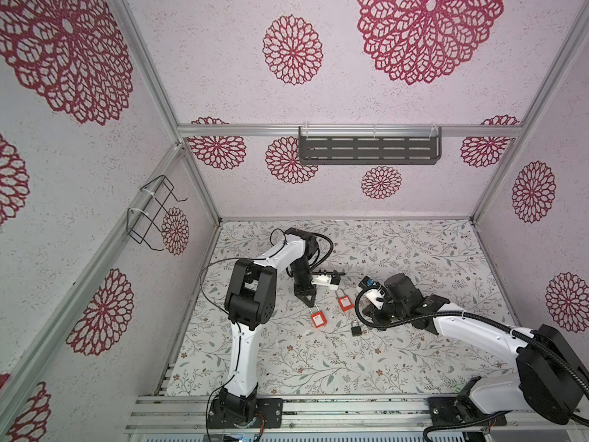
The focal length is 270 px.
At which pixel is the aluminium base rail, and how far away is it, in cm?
(405, 413), 77.0 cm
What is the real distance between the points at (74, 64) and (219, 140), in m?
0.421
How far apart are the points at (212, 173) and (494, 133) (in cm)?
105.9
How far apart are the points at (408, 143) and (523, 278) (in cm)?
63.8
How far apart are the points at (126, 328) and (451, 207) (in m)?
1.277
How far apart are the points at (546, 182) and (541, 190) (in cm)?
3.1
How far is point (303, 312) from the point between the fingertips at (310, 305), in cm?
5.1
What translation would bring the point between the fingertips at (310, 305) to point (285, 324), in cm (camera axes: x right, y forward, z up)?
-8.7, 0.7, -6.5
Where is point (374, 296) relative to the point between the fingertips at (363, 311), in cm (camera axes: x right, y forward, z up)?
1.9, -9.3, 6.5
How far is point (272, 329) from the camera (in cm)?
91.5
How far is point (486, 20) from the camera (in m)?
0.726
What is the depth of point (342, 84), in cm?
84.2
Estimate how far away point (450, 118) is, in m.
0.935
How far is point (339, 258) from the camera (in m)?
1.105
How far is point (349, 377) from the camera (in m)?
0.823
